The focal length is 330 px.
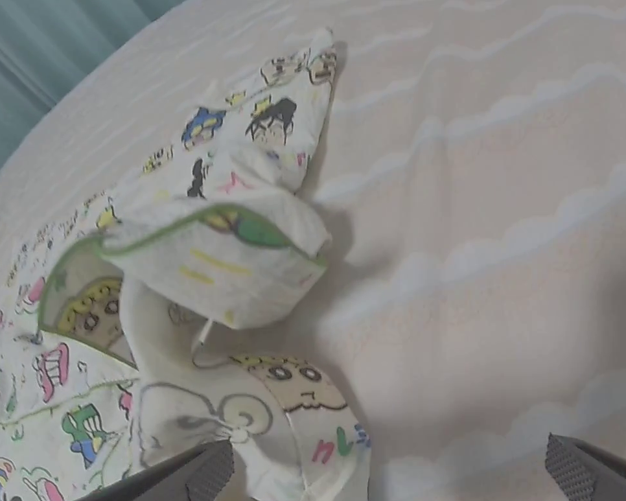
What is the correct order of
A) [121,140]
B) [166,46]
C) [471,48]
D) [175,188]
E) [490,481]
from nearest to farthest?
[490,481], [471,48], [175,188], [121,140], [166,46]

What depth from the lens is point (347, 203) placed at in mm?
184

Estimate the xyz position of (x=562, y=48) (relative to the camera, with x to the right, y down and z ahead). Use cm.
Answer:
(16.2, -14.5, 17.0)

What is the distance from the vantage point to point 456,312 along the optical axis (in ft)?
0.420

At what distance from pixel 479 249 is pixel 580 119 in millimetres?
101

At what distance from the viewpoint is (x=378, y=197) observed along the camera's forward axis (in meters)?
0.176

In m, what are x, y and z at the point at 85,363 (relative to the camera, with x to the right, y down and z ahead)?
(-0.169, 0.077, 0.218)

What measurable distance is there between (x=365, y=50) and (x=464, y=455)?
0.299m

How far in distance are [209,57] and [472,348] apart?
0.491 m

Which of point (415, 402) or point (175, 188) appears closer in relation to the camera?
point (415, 402)

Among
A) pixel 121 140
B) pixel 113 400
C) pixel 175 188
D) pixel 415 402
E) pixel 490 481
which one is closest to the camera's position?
pixel 490 481

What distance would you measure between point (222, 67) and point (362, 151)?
0.926 feet

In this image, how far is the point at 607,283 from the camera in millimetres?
103

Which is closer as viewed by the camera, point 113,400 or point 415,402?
point 415,402

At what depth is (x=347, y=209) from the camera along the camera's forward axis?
182mm

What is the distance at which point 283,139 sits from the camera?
22.7cm

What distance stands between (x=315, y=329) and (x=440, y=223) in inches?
3.06

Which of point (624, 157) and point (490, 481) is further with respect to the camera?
point (624, 157)

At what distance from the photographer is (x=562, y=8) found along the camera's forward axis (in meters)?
0.193

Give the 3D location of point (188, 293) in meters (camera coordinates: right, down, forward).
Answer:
(-0.042, 0.014, 0.112)

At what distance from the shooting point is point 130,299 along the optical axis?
0.109 meters

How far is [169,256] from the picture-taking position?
0.347 ft

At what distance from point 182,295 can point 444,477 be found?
0.373ft
